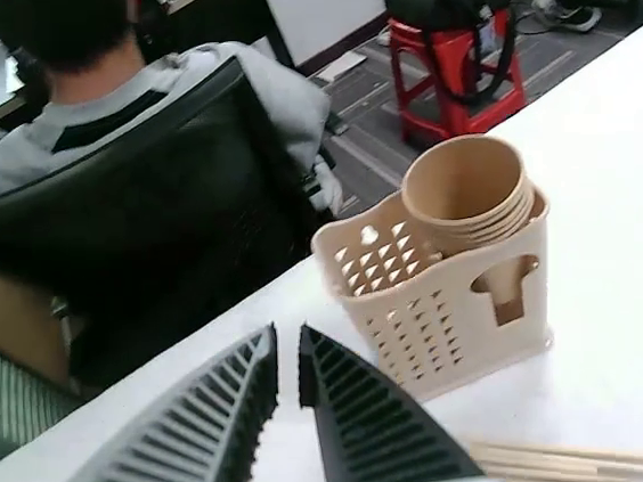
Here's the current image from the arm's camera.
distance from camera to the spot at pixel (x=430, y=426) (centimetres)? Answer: About 9.4 cm.
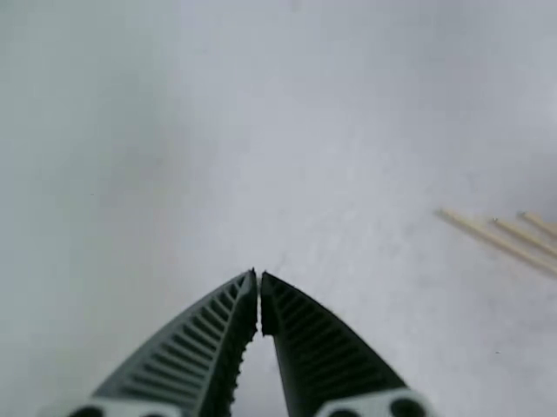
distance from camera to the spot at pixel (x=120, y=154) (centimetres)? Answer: About 29.1 cm.
